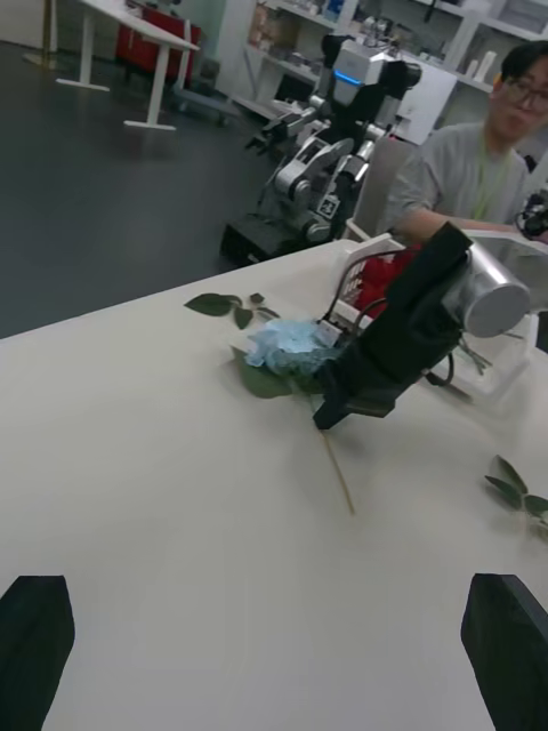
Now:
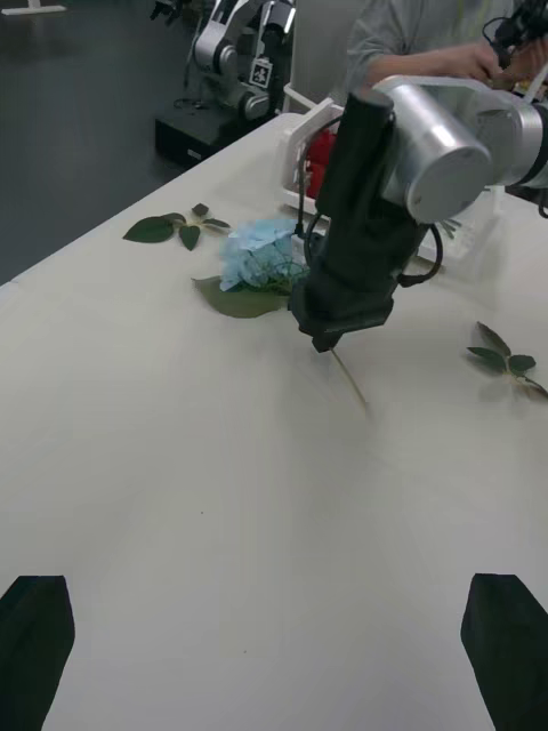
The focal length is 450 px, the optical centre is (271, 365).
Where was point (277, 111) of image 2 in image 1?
[335, 239]
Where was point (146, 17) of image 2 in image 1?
[241, 147]
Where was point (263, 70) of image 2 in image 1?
[330, 204]
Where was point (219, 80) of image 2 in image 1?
[291, 205]
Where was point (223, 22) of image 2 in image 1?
[305, 162]
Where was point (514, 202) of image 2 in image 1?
[543, 356]
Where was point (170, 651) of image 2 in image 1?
[135, 702]
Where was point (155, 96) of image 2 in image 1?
[231, 207]
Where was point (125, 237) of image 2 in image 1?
[185, 304]
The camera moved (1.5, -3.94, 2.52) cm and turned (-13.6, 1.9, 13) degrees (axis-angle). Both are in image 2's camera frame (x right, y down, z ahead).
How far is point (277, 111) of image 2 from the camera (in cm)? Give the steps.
Match in image 1: (335, 239)
Lens distortion: small
Corrected for the turn = (335, 239) rotated by (13.6, -1.9, -13) degrees = (280, 103)
Disparity in y = 103 - 111 = -8 px, too small to triangulate
Estimated depth ≈ 248.4 cm
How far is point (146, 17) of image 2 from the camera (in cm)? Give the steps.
Match in image 1: (241, 147)
Lens distortion: too large to triangulate
Estimated depth ≈ 415.6 cm
